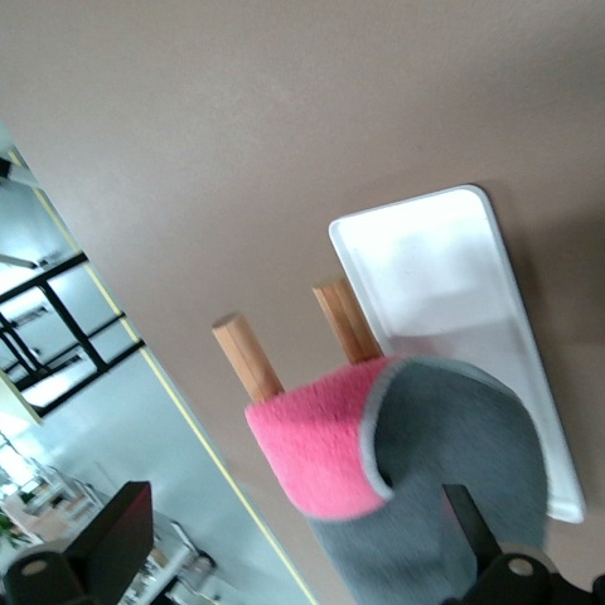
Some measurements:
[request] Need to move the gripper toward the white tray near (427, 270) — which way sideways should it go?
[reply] right
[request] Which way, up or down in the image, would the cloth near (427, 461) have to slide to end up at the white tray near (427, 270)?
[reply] up
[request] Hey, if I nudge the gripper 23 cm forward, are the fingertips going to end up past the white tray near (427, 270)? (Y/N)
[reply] Y
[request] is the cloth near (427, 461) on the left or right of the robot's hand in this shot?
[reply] right
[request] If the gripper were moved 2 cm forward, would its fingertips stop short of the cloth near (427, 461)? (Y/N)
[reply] Y
